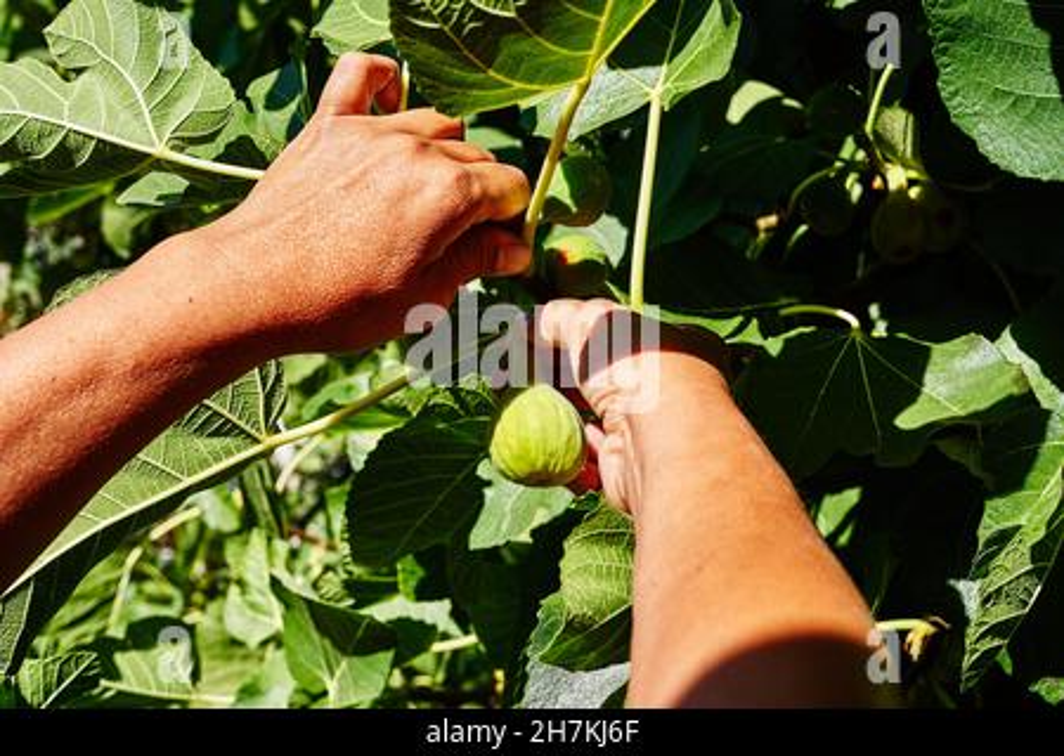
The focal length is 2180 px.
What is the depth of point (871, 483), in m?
1.223
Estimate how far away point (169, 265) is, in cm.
97.9
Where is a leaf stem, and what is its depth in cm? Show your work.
Location: (646, 201)
Edges: (634, 310), (658, 90)
Span in the image = sqrt((658 - 634)**2 + (310 - 90)**2) = 221 px
Physical span ~ 10.9 cm
Distance from the camera = focal length * physical span / span in the image = 2180 * 10.9 / 221 = 107.5 cm
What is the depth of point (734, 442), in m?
0.938
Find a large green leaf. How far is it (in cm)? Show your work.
Location: (871, 393)
Edges: (748, 409), (1022, 376)
Span in the image = sqrt((1022 - 748)**2 + (409 - 376)**2) = 276 px
Physical span ~ 14.2 cm
Distance from the camera = focal length * physical span / span in the image = 2180 * 14.2 / 276 = 112.2 cm
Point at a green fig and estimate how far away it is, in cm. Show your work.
Location: (537, 438)
Edges: (528, 388), (547, 485)
Span in the image = sqrt((547 - 528)**2 + (485 - 388)**2) = 99 px
Physical span ~ 4.6 cm
Distance from the camera = focal length * physical span / span in the image = 2180 * 4.6 / 99 = 101.3 cm
